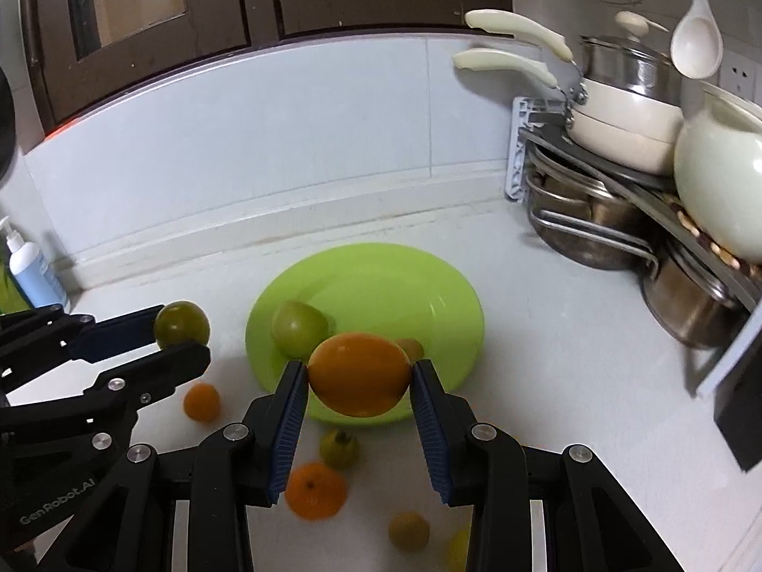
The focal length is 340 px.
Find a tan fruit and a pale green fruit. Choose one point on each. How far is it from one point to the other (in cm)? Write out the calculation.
Tan fruit: at (409, 529), depth ≈ 15.9 cm
Pale green fruit: at (298, 328), depth ≈ 26.8 cm
Offset in the image plane ≈ 13.6 cm
Depth offset = 26.8 − 15.9 = 10.9 cm
Straight-line distance = √(offset in the image plane² + depth offset²) = √(13.6² + 10.9²) = 17.4 cm
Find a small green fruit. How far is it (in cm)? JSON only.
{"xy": [338, 448], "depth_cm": 20.6}
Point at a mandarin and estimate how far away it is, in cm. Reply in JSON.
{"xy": [315, 489], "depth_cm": 17.5}
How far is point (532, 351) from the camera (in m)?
0.274
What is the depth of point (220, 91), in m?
0.328
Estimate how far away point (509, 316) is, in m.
0.309
